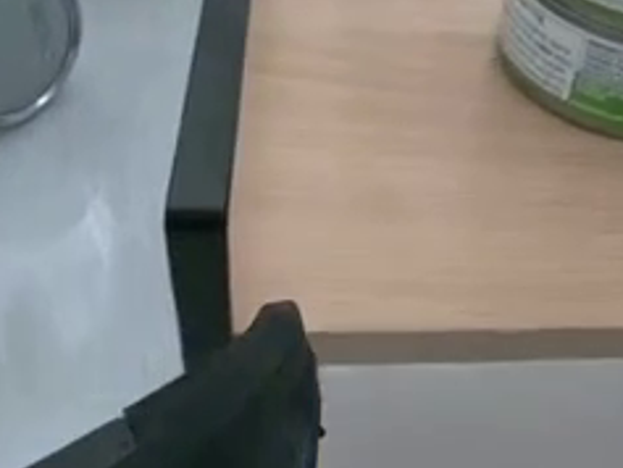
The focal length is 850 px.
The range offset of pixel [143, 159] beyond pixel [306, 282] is 25.3 centimeters.
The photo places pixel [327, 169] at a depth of 21.6 centimeters.
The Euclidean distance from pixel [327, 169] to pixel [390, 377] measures 15.5 centimeters.
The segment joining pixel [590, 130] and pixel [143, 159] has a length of 26.6 centimeters.
